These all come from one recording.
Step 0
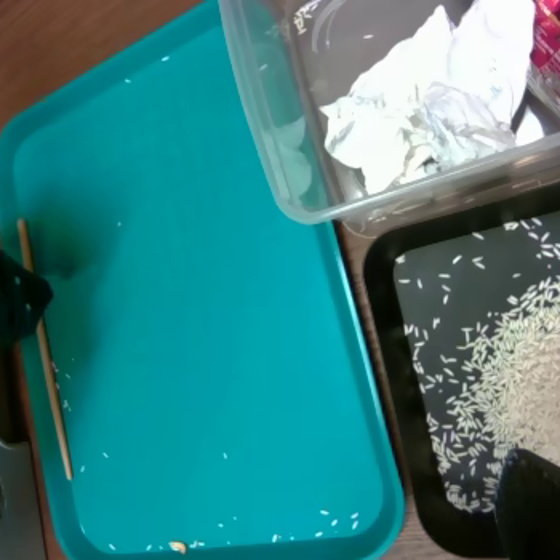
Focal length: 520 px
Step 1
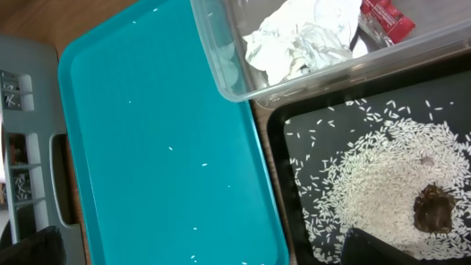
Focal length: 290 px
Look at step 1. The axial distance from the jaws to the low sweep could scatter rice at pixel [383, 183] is 16.9 centimeters.
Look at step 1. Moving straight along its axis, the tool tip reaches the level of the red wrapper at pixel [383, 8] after 21.4 centimeters.
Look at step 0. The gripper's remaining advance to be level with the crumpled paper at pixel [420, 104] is 23.4 centimeters.
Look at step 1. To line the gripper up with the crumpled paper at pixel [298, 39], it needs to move 9.6 centimeters to the right.
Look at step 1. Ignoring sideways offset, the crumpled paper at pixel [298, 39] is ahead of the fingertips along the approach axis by 23.3 centimeters.
